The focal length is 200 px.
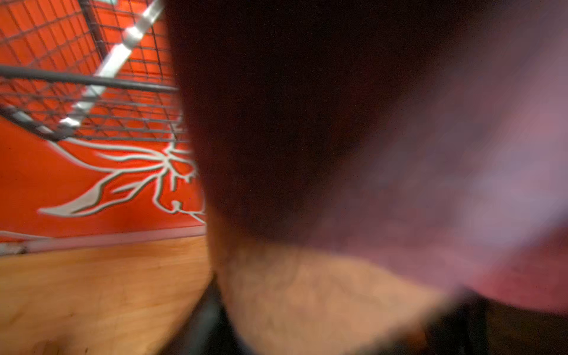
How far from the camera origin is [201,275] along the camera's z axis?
33.4cm

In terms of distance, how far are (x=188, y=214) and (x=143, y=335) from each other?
0.585ft

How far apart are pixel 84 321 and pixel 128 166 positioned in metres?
0.200

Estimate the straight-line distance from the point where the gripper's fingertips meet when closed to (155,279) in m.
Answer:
0.324

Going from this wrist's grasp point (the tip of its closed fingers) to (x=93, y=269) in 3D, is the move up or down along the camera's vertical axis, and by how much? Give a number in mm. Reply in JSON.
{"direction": "down", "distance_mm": 93}

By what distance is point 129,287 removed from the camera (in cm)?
30.2

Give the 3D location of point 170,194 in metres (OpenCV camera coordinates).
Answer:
(-0.208, 0.038, 0.354)

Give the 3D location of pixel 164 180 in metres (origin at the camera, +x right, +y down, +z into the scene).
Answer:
(-0.207, 0.014, 0.335)

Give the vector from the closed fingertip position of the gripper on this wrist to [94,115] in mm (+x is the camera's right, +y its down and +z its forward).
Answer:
(-125, -85, 33)

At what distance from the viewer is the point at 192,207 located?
384 millimetres

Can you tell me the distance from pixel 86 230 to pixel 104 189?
102 mm

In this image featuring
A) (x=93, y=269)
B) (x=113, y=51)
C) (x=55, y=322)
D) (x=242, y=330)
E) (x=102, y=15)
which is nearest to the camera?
(x=242, y=330)

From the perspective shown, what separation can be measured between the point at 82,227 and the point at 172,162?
0.666ft

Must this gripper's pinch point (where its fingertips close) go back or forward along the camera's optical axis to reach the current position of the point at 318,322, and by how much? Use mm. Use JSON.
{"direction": "back", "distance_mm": 59}

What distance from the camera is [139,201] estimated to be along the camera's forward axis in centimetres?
34.5

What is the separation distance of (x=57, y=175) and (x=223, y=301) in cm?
40.1

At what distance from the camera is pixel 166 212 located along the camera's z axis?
375 millimetres

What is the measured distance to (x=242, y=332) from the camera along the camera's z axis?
3.8cm

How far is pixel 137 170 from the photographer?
0.312 meters

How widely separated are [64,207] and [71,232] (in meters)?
0.059

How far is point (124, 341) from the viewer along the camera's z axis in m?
0.258

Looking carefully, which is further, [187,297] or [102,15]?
[187,297]

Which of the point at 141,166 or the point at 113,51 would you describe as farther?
the point at 141,166

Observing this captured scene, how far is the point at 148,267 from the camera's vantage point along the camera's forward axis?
1.072 ft

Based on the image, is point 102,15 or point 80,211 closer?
point 102,15

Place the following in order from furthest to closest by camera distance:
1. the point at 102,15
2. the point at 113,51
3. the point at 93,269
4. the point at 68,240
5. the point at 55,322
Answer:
the point at 68,240 > the point at 93,269 > the point at 55,322 > the point at 102,15 > the point at 113,51

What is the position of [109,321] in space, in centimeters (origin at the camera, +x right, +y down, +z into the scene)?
(-24.1, 19.0, 27.0)
